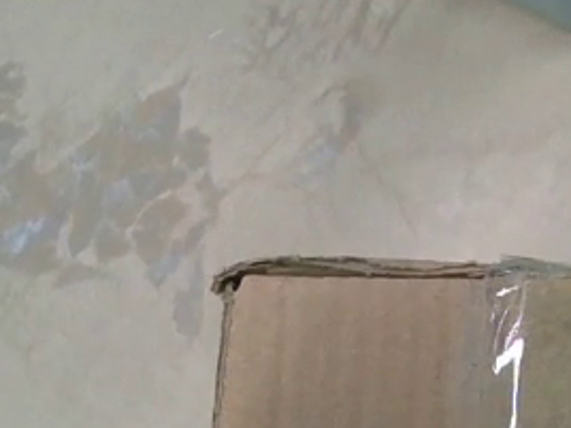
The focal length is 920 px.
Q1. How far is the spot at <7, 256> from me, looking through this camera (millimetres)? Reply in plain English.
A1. Roughly 422 millimeters from the viewpoint.

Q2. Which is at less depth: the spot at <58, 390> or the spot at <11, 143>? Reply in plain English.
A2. The closer one is the spot at <58, 390>.

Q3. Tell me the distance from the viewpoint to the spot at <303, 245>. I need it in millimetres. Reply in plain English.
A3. 372 millimeters or so.

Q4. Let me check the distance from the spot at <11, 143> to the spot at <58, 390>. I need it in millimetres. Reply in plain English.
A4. roughly 120 millimeters

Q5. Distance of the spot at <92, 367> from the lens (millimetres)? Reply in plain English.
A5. I'd estimate 385 millimeters.

